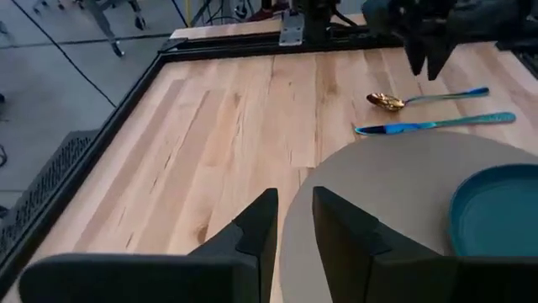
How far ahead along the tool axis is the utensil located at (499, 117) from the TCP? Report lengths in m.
around 0.301 m

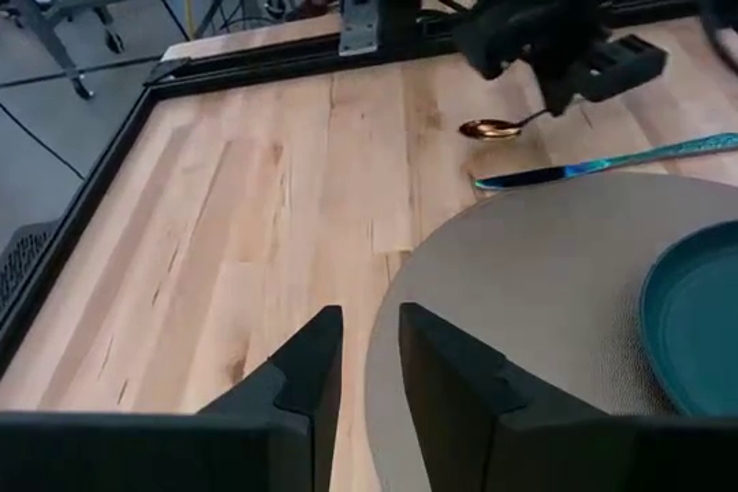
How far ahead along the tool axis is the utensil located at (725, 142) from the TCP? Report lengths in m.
around 0.298 m

